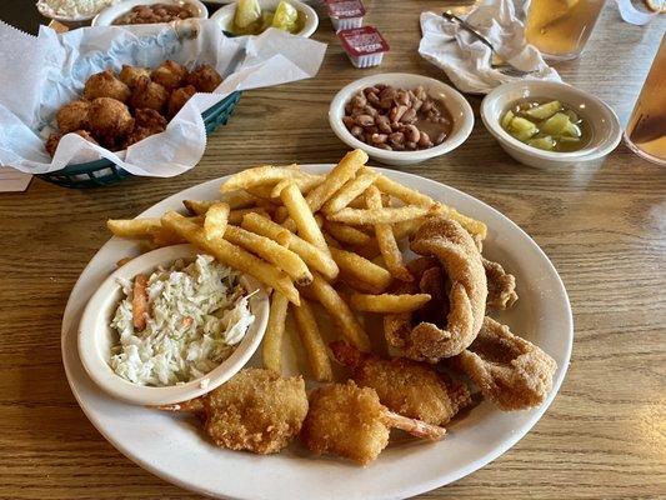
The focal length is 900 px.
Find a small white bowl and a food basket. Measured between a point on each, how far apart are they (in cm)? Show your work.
Small white bowl: pixel (106, 335), depth: about 50.6 cm
Food basket: pixel (115, 171), depth: about 61.4 cm
Difference across the image: about 10.4 cm
Depth difference = 61.4 - 50.6 = 10.8 cm
Total distance = sqrt(difference across the image^2 + depth difference^2) = sqrt(10.4^2 + 10.8^2) = 15.0 cm
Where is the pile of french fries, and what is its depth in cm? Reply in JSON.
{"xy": [310, 244], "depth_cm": 53.0}
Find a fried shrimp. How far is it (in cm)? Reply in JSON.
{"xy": [251, 411], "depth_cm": 47.9}
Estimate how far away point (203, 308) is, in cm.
52.1
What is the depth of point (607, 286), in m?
0.571
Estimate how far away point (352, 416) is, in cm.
47.4
